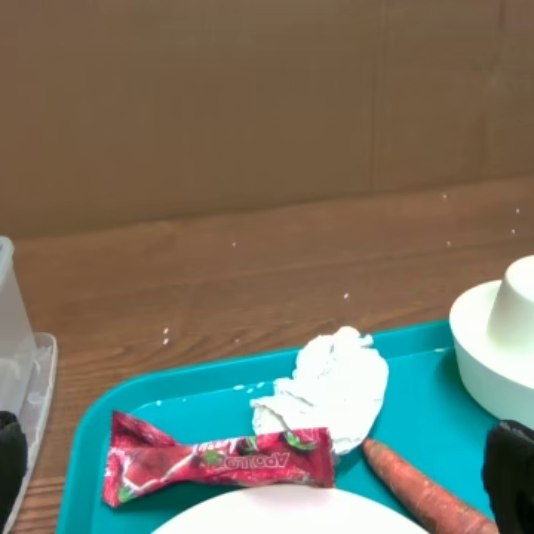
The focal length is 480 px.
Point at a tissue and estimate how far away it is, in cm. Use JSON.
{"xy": [330, 398], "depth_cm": 28.8}
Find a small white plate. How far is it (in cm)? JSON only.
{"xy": [276, 509], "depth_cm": 24.6}
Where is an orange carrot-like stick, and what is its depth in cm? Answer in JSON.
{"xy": [430, 506], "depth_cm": 24.0}
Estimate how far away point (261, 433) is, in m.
0.28
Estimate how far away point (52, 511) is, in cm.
27.1
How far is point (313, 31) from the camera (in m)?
0.52
